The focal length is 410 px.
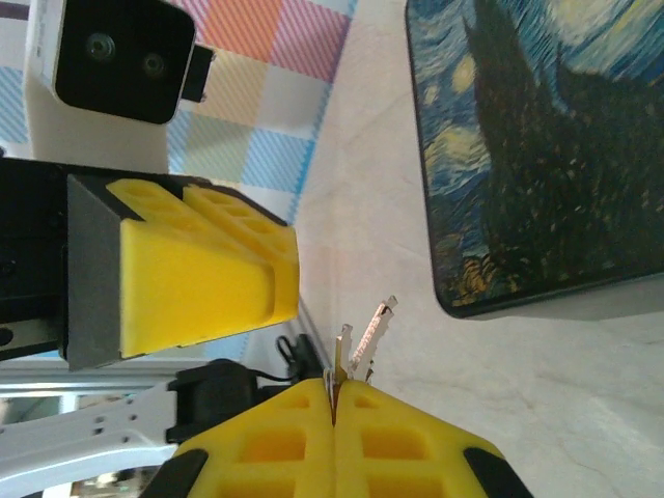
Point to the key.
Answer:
(372, 328)

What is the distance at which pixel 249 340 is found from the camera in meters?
0.76

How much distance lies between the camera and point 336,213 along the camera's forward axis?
0.48 meters

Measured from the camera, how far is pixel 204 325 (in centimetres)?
10.4

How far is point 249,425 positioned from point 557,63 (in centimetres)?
14.1

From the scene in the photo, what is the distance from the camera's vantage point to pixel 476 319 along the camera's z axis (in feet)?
0.53

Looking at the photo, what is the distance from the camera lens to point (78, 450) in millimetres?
341

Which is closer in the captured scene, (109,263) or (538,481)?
(109,263)

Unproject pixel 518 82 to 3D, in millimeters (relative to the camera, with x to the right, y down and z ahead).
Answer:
(69, -60, 145)

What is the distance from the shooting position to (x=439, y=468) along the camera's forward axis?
0.189ft

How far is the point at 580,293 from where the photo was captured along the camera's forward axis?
118 mm

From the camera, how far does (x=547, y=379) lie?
213mm

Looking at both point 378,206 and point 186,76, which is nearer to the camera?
point 186,76

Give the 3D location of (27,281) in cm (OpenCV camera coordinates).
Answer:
(-9.7, 1.0, 13.0)

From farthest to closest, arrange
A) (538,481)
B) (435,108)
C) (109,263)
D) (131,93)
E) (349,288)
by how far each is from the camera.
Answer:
(349,288) → (538,481) → (435,108) → (131,93) → (109,263)

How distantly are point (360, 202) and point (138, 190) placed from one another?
1.027 ft

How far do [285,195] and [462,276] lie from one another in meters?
0.52

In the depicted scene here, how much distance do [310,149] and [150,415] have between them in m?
0.42
